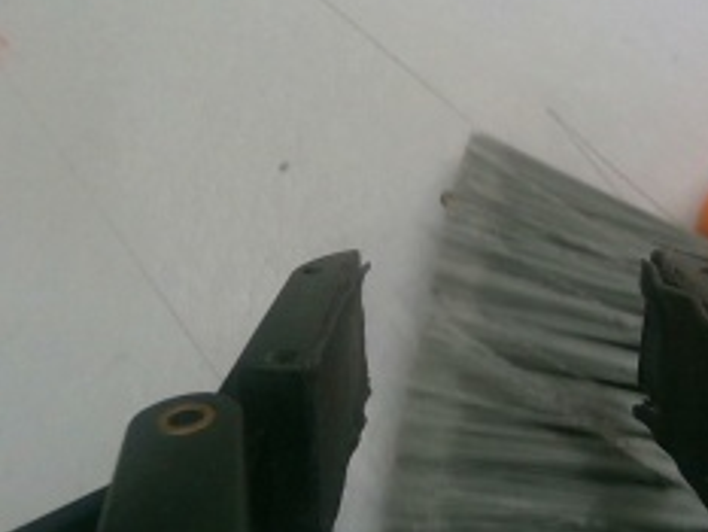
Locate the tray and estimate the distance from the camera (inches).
no tray in this image

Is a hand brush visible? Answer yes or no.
yes

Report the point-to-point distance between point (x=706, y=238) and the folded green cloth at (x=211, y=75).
folded green cloth not found

